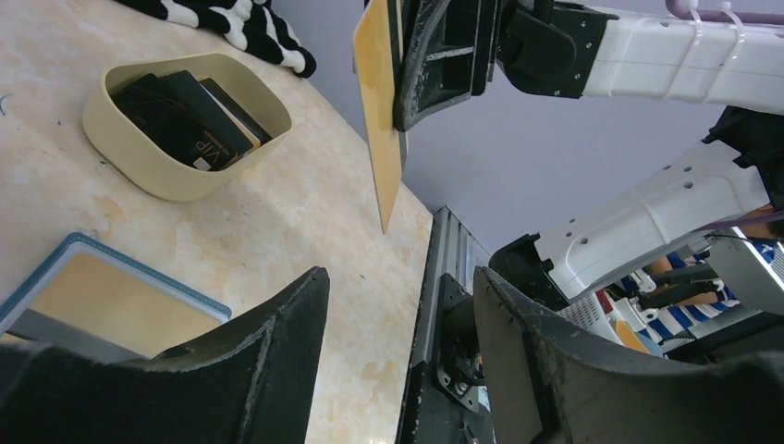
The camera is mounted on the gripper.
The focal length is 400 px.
Q1. From the viewpoint of someone looking out from the camera, is the tan tray located at <148, 171> on their right or left?
A) left
B) right
A1. A) left

Q2. If the black cards located at <180, 116> tows the orange-gold card located at <379, 120> behind it, which way is the pair heading in the image, left or right?
A) right
B) left
A2. B) left

Q3. If the box drawn around the orange-gold card located at <379, 120> is expanded until it covers the black cards located at <180, 116> too, which vertical edge of the box stays where it was, the right or left one?
A) left
B) right
A3. B) right

